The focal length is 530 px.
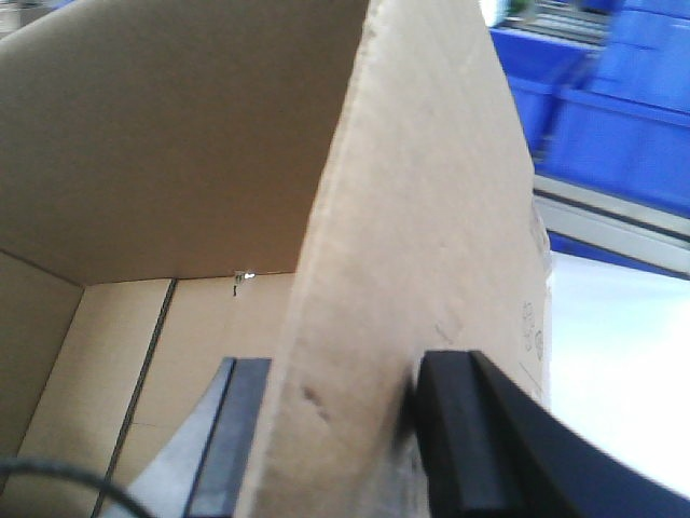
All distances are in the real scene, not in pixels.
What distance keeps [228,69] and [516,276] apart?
141 mm

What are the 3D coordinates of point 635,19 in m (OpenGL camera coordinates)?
(0.426, 0.321, -0.795)

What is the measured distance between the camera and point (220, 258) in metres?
0.377

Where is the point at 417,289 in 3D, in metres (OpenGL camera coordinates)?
(0.015, -0.010, -0.112)

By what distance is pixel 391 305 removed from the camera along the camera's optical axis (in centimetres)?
9.9

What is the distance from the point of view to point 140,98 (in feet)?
0.797

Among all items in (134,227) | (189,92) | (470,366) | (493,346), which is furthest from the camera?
(134,227)

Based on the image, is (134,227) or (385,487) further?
(134,227)

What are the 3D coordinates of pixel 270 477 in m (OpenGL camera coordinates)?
(-0.009, -0.030, -0.069)

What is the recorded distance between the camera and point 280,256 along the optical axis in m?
0.374

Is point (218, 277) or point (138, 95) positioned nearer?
point (138, 95)

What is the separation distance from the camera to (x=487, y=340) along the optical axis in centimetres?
17.1

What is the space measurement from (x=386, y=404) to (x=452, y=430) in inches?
0.66

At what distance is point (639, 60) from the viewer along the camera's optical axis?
2.637ft

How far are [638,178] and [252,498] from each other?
0.900 meters

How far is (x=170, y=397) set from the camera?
0.372m

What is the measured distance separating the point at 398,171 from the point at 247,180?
206mm

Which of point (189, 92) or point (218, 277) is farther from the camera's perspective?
point (218, 277)

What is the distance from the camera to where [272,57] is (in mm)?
208

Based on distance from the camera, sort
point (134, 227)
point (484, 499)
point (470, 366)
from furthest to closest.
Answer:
point (134, 227), point (470, 366), point (484, 499)

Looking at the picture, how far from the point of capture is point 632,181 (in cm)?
83.6

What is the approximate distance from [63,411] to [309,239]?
392 mm

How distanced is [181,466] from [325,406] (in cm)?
2.1
